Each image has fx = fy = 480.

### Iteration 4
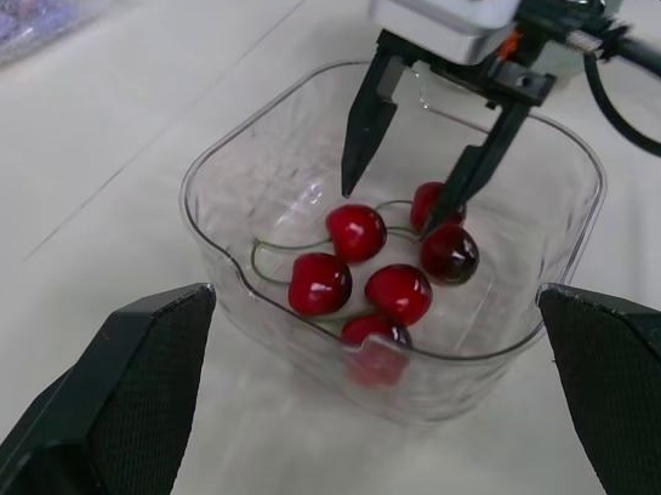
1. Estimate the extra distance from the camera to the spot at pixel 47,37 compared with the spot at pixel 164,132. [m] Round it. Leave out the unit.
0.07
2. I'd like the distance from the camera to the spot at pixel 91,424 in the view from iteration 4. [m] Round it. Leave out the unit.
0.06
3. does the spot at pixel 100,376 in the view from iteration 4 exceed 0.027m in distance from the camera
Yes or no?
yes

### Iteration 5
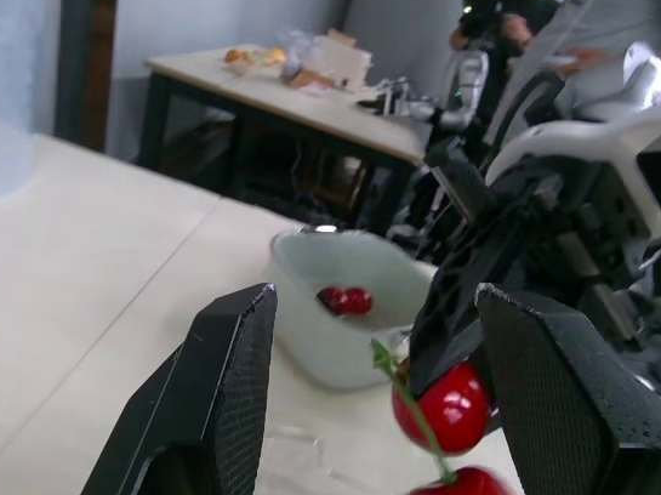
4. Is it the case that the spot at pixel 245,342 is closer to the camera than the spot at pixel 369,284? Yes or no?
yes
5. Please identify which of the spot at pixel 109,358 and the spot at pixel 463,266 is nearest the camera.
spot at pixel 463,266
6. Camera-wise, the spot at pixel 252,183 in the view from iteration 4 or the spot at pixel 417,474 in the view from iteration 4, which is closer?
spot at pixel 417,474 in the view from iteration 4

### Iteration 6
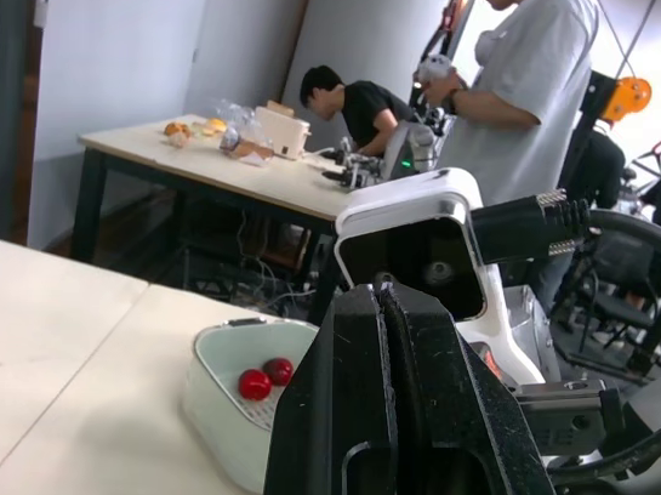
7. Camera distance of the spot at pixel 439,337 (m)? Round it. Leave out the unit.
0.07
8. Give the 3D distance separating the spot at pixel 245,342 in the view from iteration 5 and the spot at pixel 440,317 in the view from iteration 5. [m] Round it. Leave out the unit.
0.08

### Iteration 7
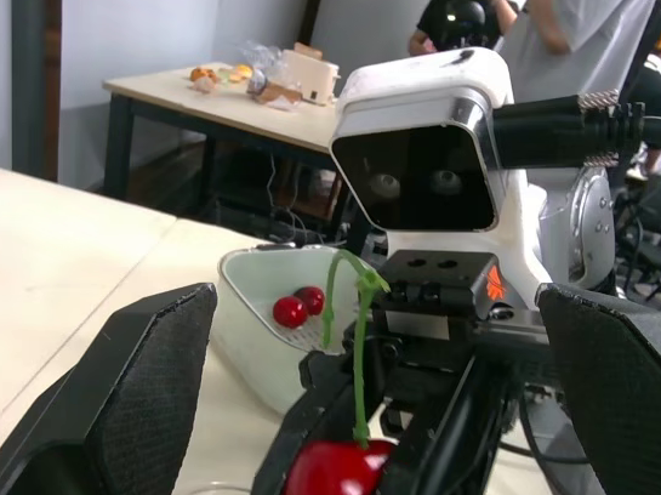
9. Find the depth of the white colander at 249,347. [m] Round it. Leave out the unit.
0.35

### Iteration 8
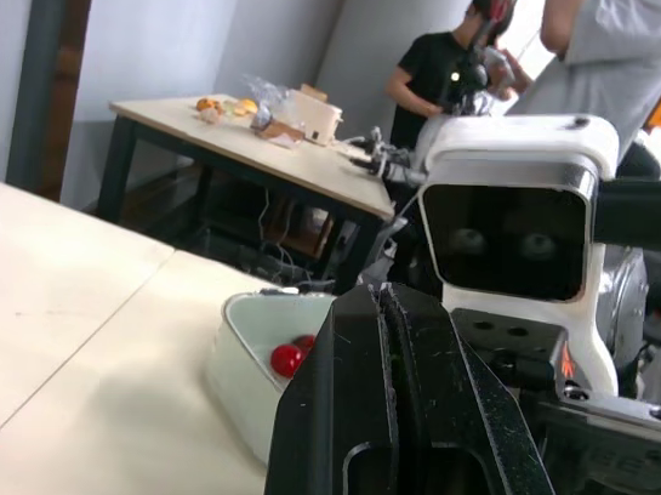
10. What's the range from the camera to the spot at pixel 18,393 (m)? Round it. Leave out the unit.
0.32
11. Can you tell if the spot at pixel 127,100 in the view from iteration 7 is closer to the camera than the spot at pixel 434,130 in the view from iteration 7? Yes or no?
no
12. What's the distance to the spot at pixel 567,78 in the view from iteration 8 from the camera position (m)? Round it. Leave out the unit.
1.07
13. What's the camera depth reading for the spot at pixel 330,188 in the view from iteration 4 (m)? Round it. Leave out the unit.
0.29
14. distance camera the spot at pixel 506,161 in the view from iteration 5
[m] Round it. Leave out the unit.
0.19
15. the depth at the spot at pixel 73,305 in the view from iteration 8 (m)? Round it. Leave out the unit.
0.43
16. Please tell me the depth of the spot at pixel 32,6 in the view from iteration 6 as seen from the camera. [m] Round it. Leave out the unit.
1.10
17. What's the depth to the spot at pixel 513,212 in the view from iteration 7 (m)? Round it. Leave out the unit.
0.14
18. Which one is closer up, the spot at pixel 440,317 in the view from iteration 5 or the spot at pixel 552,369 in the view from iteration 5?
spot at pixel 552,369 in the view from iteration 5
